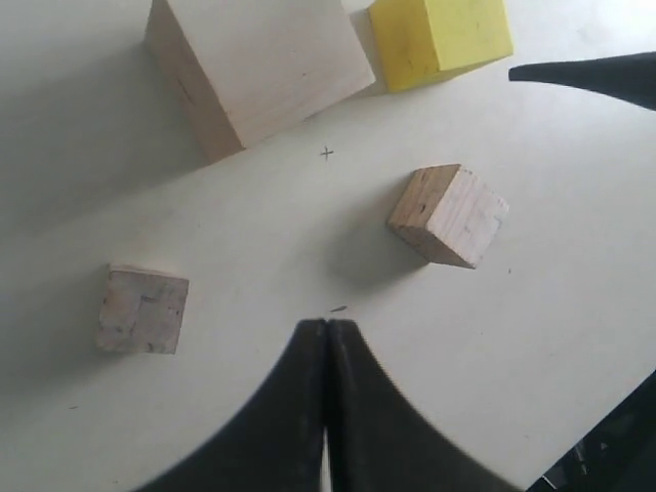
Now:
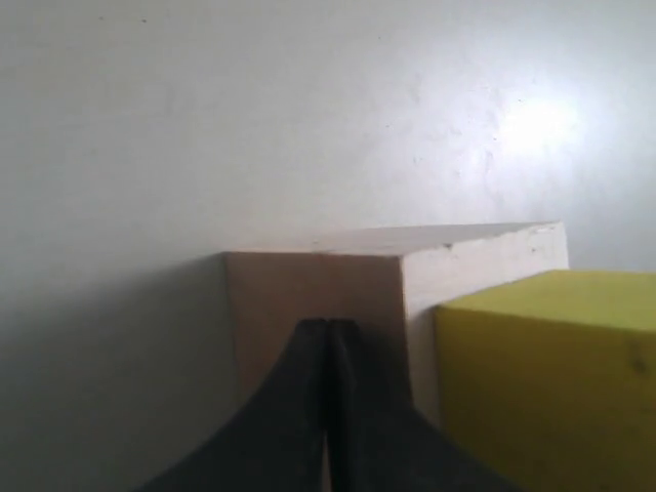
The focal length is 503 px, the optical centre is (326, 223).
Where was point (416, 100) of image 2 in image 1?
out of view
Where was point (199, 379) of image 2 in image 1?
[162, 90]
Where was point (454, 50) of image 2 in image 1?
out of view
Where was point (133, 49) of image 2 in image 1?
out of view
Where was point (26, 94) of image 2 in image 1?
out of view
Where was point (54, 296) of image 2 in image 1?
[73, 36]
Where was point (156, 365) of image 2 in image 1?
[134, 78]
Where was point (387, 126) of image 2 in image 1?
out of view
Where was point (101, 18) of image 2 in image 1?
out of view
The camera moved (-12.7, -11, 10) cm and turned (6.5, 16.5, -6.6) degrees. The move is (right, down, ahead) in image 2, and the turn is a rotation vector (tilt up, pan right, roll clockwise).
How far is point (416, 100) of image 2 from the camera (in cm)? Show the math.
In image 1: out of view, so can't triangulate
Estimated depth ≈ 23.4 cm
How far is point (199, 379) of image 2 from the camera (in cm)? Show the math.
In image 1: (162, 90)
Lens distortion: small
With the camera's turn undone = (162, 90) rotated by (-6.5, -16.5, 6.6) degrees = (4, 106)
Disparity in y = 106 − 379 = -273 px
Pixels from centre = 106 − 223 = -117 px
Depth = (focal length × move down − pixels from centre × move ahead) ÷ disparity = (503 × (-11) − (-117) × 10) ÷ (-273) = (-5533 − (-1170)) ÷ (-273) = -4363 ÷ (-273) = 16.0 cm
